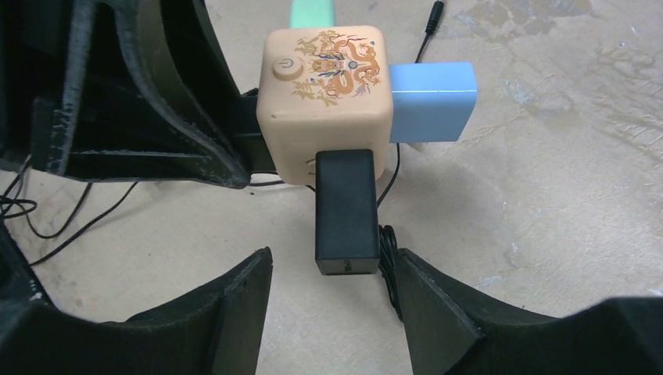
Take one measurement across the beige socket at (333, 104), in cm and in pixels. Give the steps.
Real size ≈ 5.4 cm
Edge pixels: (257, 108), (392, 102)
Size in pixels = sqrt((392 - 257)^2 + (108 - 102)^2) = 135 px
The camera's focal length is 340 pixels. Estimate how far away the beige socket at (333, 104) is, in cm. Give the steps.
Depth = focal length * real size / size in pixels = 340 * 5.4 / 135 = 13.6 cm
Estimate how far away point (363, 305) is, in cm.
22.1
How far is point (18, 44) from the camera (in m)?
0.09
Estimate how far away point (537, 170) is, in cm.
21.6
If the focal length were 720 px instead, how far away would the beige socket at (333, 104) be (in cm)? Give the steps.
Depth = focal length * real size / size in pixels = 720 * 5.4 / 135 = 28.8 cm
